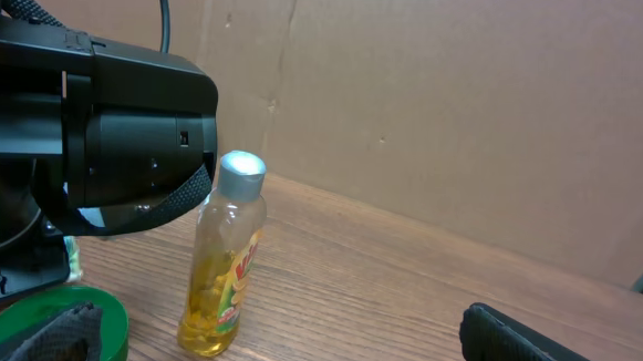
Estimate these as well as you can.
width of the yellow bottle at x=232, y=209, in metres?
Answer:
0.041 metres
